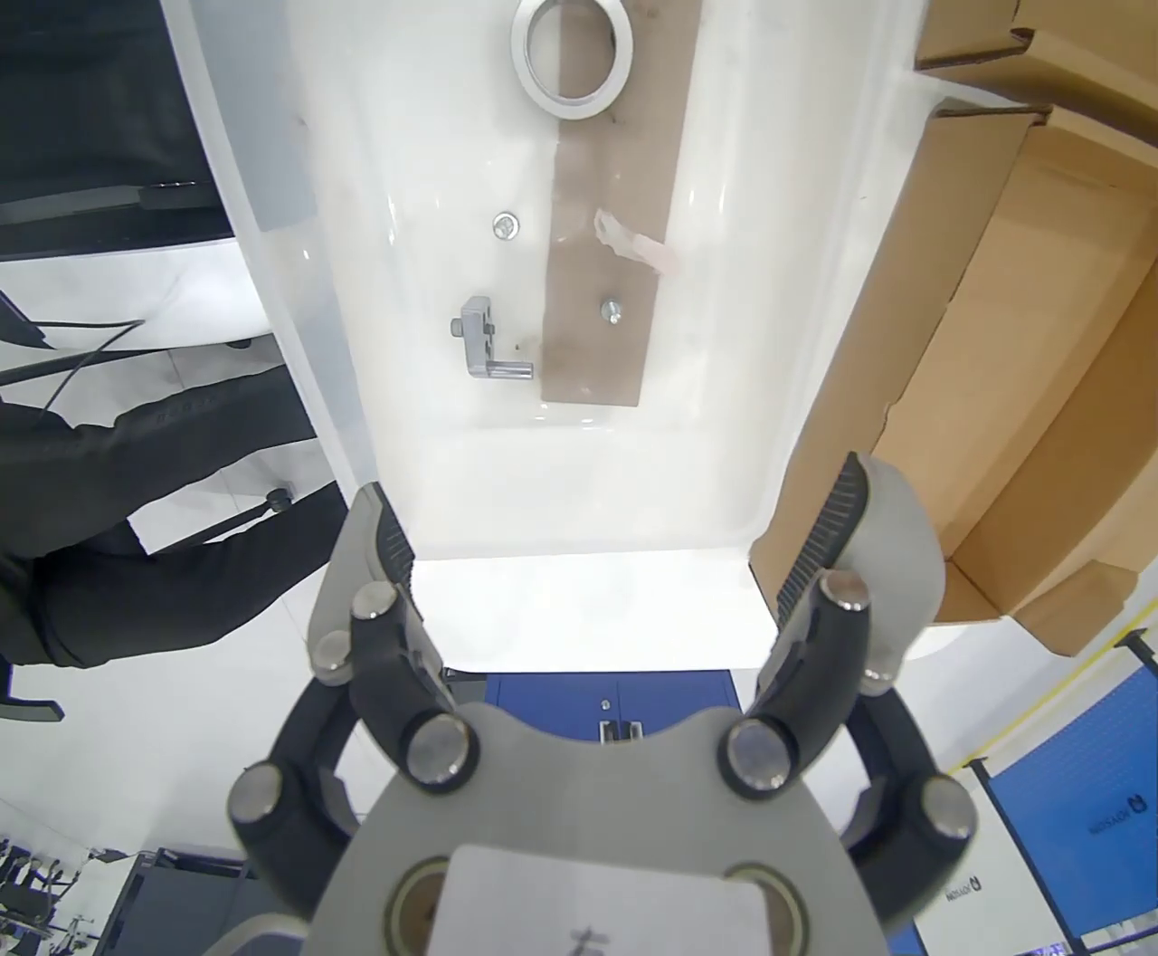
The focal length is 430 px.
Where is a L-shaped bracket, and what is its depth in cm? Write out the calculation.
Position in the image: (479, 339)
Opposite edges: (461, 311), (508, 379)
Apparent span = sqrt((508 - 461)^2 + (379 - 311)^2) = 83 px
Physical span ≈ 4.5 cm
Depth = focal length * physical span / apparent span = 430 * 4.5 / 83 = 23.3 cm
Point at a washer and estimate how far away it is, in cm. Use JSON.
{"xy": [506, 224], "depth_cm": 21.5}
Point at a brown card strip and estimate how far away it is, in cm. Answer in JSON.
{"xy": [624, 128], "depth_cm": 19.7}
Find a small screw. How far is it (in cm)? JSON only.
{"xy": [612, 310], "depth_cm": 24.1}
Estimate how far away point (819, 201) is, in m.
0.223
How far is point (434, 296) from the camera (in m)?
0.230
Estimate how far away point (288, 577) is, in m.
0.829
